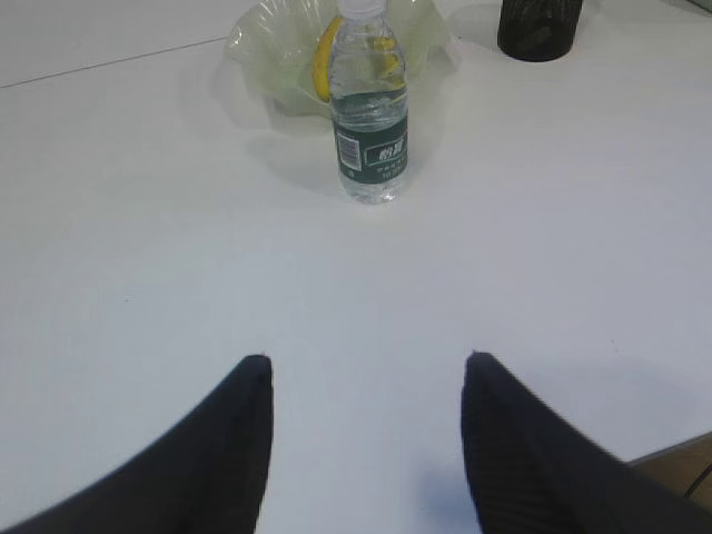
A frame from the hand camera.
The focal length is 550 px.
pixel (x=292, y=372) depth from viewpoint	15in
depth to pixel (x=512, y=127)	20in
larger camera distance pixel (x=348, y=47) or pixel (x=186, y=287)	pixel (x=186, y=287)
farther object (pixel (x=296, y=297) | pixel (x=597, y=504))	pixel (x=296, y=297)
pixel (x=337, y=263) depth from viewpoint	17in
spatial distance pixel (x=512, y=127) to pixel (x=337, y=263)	9in
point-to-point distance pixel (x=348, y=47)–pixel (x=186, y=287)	9in
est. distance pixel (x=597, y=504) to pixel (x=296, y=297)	14in
